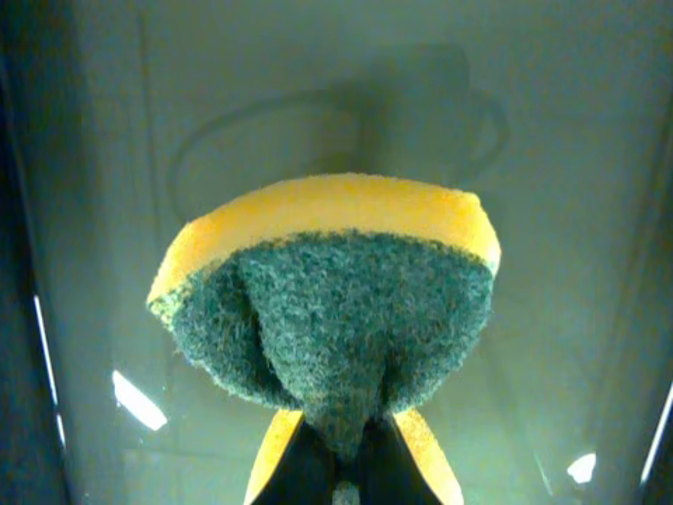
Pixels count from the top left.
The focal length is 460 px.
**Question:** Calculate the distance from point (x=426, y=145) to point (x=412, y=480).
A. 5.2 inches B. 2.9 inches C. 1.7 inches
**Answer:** B

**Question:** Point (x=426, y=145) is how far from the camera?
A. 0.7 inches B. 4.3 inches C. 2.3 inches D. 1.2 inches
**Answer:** B

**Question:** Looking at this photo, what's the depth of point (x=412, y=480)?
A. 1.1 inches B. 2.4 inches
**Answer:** B

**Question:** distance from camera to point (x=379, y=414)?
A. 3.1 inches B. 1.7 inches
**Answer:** A

